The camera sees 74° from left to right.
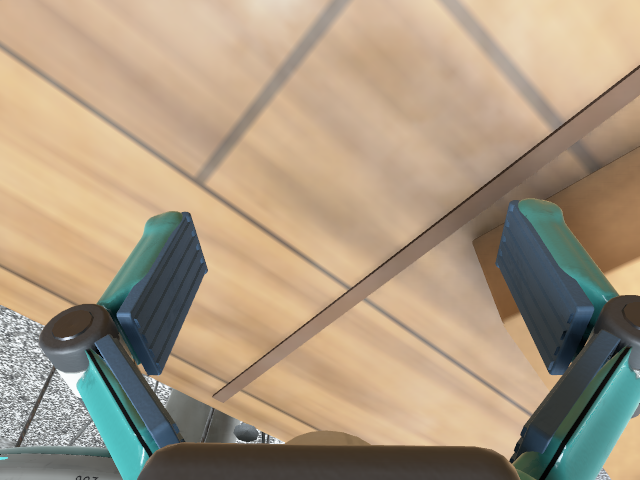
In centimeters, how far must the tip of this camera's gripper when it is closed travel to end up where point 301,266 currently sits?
10.2

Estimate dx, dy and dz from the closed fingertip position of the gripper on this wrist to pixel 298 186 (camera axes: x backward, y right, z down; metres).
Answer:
(-0.069, -0.019, -0.025)

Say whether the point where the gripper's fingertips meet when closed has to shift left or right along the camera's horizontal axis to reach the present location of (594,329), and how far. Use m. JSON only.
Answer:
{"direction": "right", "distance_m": 0.051}

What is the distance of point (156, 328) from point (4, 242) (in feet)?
0.613

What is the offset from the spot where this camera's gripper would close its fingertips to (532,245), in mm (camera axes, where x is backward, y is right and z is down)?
(26, 47, 3)

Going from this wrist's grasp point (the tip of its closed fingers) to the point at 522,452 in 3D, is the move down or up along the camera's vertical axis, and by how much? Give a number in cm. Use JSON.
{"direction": "down", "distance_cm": 3.9}

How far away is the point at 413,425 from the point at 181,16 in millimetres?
306

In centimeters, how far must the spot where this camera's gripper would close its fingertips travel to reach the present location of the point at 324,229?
8.3

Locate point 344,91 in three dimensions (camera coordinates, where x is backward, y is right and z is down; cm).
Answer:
(-17.7, 1.0, -6.2)

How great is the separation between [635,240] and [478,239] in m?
0.068

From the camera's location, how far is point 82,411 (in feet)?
5.982

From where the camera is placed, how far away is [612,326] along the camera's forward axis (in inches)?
3.34

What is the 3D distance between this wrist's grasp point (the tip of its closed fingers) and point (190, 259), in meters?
0.050

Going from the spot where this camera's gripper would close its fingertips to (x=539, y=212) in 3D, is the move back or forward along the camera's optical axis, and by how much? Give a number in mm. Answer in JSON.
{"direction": "back", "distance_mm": 21}

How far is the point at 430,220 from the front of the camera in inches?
8.35

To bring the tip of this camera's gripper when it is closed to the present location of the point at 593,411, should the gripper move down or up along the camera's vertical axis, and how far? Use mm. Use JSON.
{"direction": "down", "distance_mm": 32}

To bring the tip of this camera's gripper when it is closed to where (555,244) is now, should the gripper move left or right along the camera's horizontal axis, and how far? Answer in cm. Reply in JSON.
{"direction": "right", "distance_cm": 5.0}

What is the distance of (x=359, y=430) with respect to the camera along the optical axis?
33.3 cm

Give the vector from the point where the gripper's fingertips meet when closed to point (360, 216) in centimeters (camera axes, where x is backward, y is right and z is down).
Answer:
(-7.7, 1.2, -1.1)

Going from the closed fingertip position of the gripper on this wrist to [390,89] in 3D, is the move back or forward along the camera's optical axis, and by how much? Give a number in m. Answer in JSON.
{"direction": "forward", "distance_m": 0.039}
